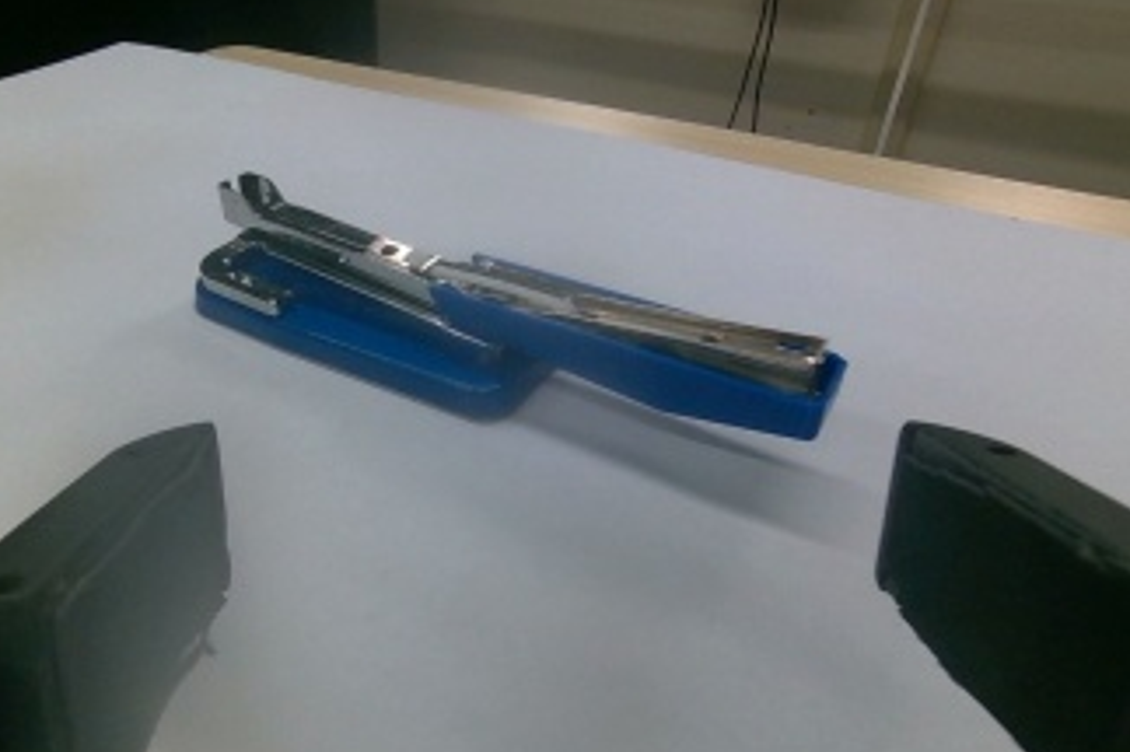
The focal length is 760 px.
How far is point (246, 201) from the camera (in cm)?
26.4
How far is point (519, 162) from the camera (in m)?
0.373
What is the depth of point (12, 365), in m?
0.252
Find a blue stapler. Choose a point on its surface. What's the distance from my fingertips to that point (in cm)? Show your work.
Where the fingertips would meet: at (545, 449), depth ≈ 11.2 cm
Blue stapler: at (453, 330), depth ≈ 22.9 cm
Forward = object depth − fingertip depth = 22.9 − 11.2 = 11.7 cm
Right of the fingertips ≈ -1.8 cm
Down from the fingertips ≈ -2.9 cm
Distance = √(forward² + right² + down²) = √(11.7² + (-1.8)² + (-2.9)²) = 12.2 cm
